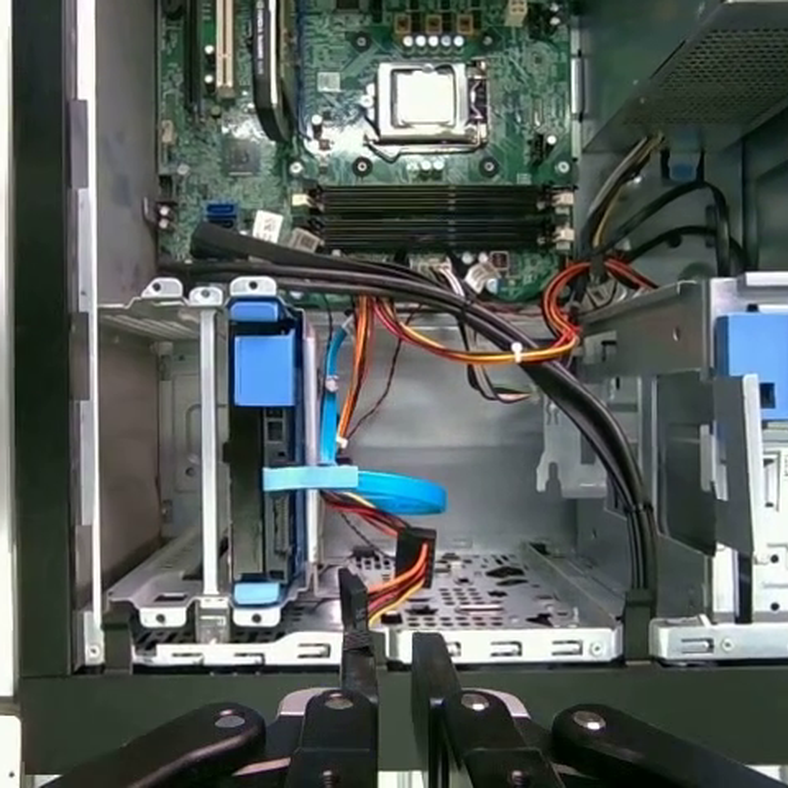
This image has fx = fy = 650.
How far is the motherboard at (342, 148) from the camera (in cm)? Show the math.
True span ≈ 24.3 cm
Opposite edges: (160, 148), (572, 148)
Span in the image = 572 − 160 = 412 px
Distance from the camera = focal length × true span / span in the image = 650 × 24.3 / 412 = 38.3 cm
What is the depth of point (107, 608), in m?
0.23
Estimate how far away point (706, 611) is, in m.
0.24
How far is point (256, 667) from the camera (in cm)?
23.0
